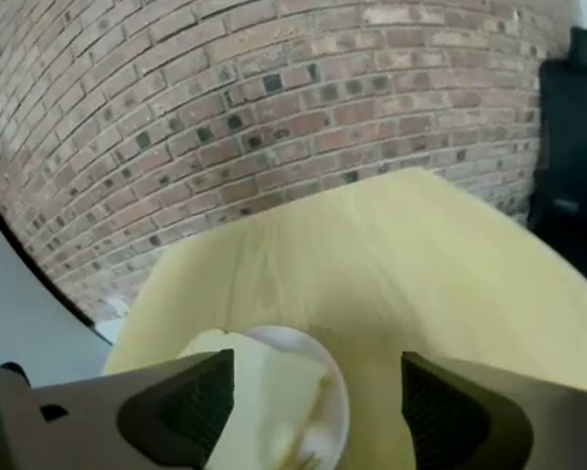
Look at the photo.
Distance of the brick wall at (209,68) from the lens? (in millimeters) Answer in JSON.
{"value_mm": 454}
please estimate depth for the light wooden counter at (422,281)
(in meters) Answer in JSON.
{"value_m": 0.199}
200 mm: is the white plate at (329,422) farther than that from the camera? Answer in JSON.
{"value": false}
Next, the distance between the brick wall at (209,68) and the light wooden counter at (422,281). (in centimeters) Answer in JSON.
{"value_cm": 63.6}
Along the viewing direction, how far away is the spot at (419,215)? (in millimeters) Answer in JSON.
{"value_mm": 288}
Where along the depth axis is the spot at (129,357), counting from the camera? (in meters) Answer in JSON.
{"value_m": 0.236}
